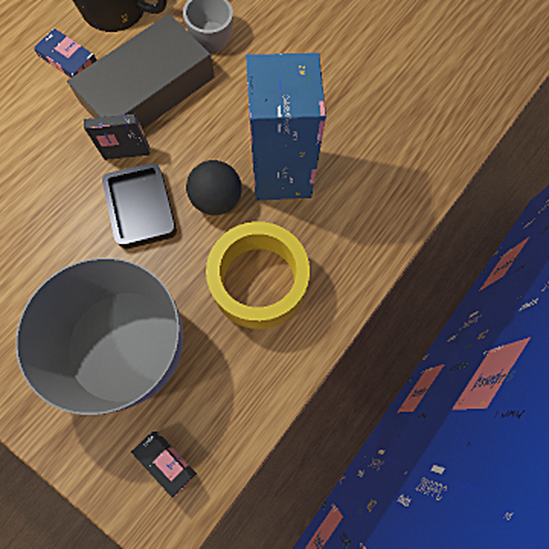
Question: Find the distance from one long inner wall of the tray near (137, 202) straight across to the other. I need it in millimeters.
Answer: 51mm

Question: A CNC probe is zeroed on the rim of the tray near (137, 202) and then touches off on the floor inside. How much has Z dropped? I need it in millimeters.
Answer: 11mm

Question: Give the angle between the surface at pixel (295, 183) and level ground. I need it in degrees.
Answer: 90 deg

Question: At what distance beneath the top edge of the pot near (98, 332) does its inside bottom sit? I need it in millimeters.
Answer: 82mm

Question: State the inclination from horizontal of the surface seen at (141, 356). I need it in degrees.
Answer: 0 deg

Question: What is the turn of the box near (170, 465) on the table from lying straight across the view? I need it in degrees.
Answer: 45 deg

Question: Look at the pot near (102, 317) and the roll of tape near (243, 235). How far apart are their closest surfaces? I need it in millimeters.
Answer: 35mm

